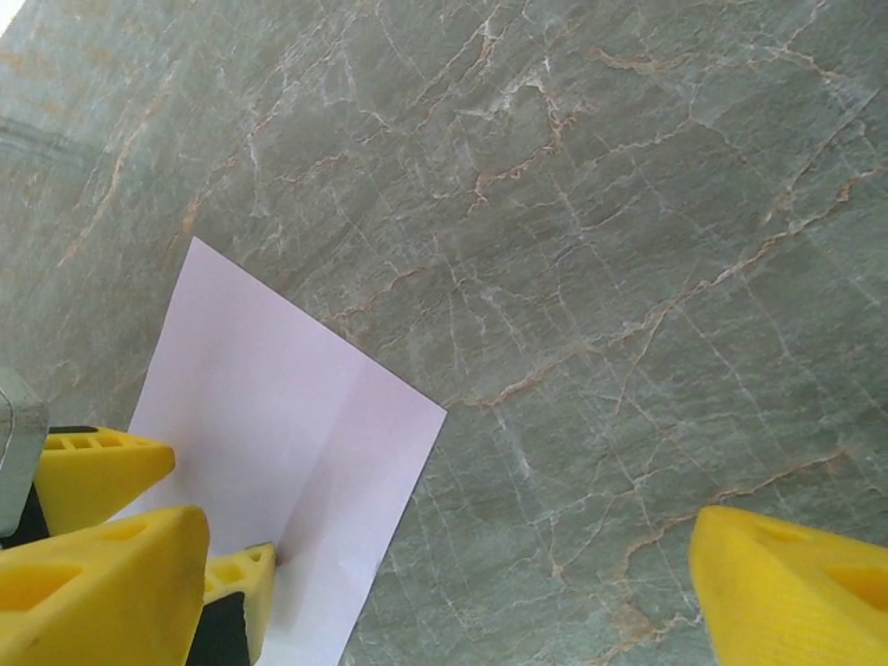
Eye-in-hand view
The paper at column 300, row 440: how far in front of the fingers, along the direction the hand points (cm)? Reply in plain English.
Still 11.3 cm.

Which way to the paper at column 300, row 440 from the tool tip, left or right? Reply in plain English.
Should be left.

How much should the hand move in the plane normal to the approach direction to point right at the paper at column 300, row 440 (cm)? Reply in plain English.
You'd move 6.2 cm left and 6.8 cm down.

